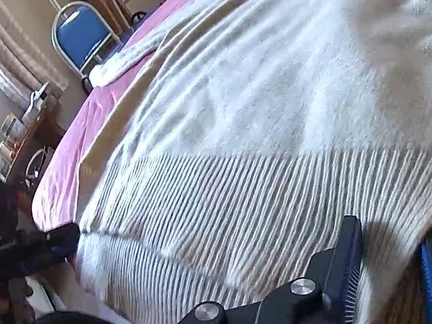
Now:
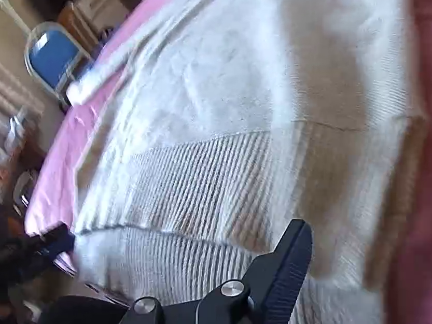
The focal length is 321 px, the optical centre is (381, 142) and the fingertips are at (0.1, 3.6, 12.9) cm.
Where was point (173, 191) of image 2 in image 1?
[177, 209]
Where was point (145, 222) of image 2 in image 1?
[147, 238]
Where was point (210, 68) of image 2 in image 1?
[240, 68]
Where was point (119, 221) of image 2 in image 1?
[118, 230]
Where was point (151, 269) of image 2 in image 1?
[155, 295]
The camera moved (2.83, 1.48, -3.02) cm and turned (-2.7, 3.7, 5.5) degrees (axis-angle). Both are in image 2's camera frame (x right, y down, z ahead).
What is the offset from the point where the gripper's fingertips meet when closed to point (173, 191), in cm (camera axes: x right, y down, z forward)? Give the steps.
Same point in image 1: (177, 209)
Lens distortion: too large to triangulate
Estimated depth ~ 20.7 cm
Right of the camera ~ -16.0 cm
Down from the camera ~ 3.7 cm
From the fingertips = (right, down, depth) - fingertips = (-16.0, 3.7, 20.7) - (0.1, 3.6, 12.9) = (-16.1, 0.1, 7.8) cm
Is that point where the fingertips would close? no
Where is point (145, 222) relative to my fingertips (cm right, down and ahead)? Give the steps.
Same point in image 1: (147, 238)
Lens distortion: too large to triangulate
Estimated depth ~ 20.0 cm
Right of the camera ~ -19.0 cm
Down from the camera ~ 6.4 cm
From the fingertips = (right, down, depth) - fingertips = (-19.0, 6.4, 20.0) - (0.1, 3.6, 12.9) = (-19.1, 2.8, 7.1) cm
Is that point where the fingertips would close? no
